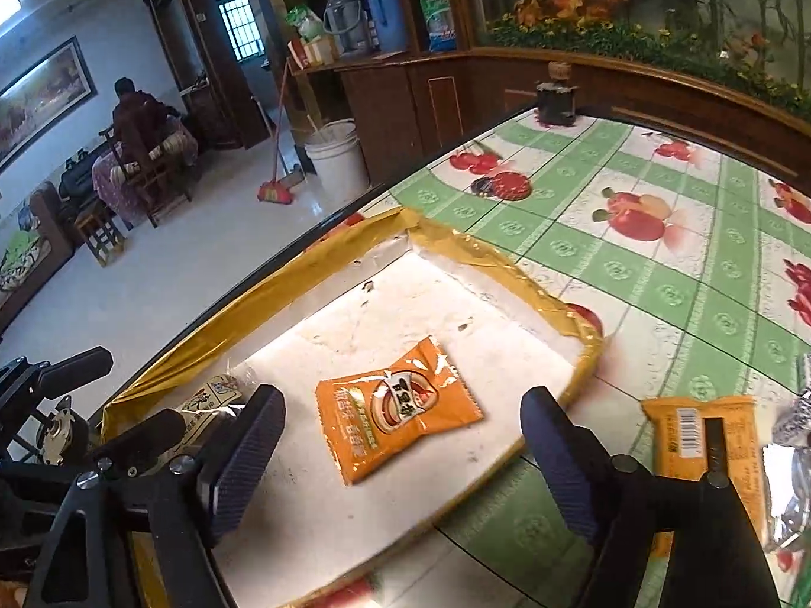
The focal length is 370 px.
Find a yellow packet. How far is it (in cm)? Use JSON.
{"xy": [675, 417], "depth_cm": 14.4}
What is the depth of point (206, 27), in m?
2.373
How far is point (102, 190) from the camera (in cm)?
227.0
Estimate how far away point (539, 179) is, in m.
0.356
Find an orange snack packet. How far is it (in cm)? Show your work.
Location: (372, 415)
Edge pixels: (326, 438), (456, 372)
Apparent size = √((456 - 326)² + (438 - 372)²) = 146 px
Physical size ≈ 8.3 cm
Depth = focal length × physical size / apparent size = 370 × 8.3 / 146 = 21.0 cm
